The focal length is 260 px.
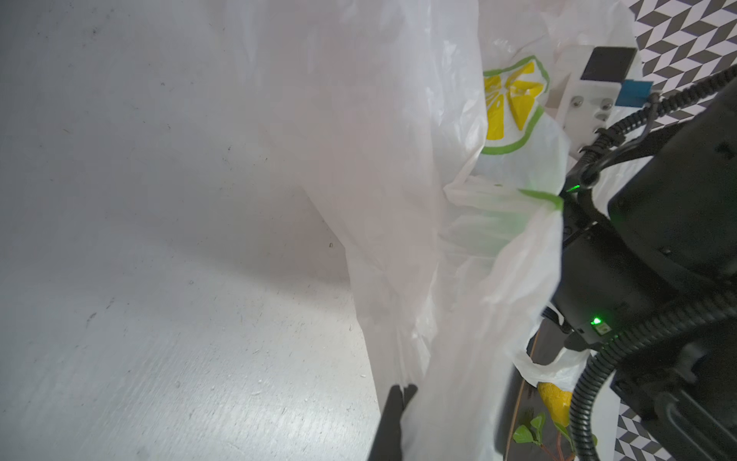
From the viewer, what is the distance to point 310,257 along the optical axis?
19.8cm

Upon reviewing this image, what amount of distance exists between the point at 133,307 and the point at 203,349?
43 millimetres

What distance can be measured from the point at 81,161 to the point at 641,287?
28.6cm

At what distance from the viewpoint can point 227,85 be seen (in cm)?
17.2

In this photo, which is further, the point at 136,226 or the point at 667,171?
the point at 136,226

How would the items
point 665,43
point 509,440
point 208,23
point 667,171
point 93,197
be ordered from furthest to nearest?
point 665,43
point 509,440
point 208,23
point 93,197
point 667,171

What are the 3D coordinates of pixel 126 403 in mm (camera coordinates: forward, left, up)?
(143, 141, -86)

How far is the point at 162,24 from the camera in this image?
15.7 centimetres

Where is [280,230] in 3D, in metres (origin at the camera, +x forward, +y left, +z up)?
(0.187, 0.071, 0.005)

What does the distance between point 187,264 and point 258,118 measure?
0.10 metres

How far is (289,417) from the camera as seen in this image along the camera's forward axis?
7.39 inches

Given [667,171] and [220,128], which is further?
[220,128]

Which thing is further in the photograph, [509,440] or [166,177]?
[509,440]

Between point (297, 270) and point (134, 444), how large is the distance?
0.12 m

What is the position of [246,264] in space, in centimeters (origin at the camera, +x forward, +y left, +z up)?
(17.4, 8.9, -1.7)

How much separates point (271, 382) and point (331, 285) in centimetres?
7.4

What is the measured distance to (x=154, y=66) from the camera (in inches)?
6.07

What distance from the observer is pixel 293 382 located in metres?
0.19

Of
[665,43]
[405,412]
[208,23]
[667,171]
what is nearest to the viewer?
[405,412]

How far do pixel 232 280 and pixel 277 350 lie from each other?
5.6cm

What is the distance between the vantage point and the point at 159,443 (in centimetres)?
15.0

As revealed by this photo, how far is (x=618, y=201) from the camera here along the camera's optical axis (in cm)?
11.7

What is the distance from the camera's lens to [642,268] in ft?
0.40
